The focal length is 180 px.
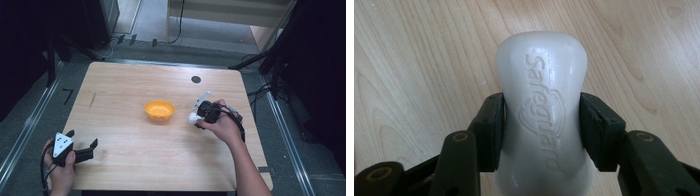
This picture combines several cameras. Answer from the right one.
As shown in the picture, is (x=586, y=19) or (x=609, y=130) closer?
(x=609, y=130)

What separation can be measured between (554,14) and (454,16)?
86mm

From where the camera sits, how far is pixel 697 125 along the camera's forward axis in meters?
0.168

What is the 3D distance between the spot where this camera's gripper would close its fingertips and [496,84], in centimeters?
5.6

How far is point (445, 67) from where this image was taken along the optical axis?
0.491 ft

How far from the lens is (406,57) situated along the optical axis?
0.483 feet

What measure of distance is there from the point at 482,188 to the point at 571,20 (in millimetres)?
165

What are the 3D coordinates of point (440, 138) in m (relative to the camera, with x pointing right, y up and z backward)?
(-0.072, -0.034, -0.149)

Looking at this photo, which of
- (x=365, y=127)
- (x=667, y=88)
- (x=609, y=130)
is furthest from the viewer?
(x=667, y=88)

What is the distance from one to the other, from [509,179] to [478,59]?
10.6 cm

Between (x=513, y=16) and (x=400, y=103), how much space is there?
12.1cm

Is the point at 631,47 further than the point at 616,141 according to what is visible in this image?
Yes

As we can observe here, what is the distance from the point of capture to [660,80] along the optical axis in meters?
0.166

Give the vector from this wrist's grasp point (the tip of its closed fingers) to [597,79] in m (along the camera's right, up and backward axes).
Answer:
(0.056, 0.023, -0.048)

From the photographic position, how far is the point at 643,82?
16.5 centimetres

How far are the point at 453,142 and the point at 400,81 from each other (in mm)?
118

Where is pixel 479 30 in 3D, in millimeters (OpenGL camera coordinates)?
(-41, 58, -152)

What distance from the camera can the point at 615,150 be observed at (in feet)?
0.233

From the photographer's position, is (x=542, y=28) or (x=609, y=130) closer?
(x=609, y=130)

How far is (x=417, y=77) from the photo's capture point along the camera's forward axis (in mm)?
148

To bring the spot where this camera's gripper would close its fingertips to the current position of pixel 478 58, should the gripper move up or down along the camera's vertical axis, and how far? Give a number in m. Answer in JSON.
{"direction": "up", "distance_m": 0.040}

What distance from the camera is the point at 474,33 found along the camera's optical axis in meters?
0.152

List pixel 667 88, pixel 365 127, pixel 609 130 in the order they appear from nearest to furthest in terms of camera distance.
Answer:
pixel 609 130, pixel 365 127, pixel 667 88

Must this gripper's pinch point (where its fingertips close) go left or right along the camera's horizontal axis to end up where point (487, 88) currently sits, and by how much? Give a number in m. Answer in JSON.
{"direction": "left", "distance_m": 0.043}

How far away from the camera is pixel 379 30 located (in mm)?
146

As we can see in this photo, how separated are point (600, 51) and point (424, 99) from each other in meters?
0.160

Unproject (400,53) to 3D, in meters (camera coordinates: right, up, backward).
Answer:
(-0.106, 0.037, -0.147)
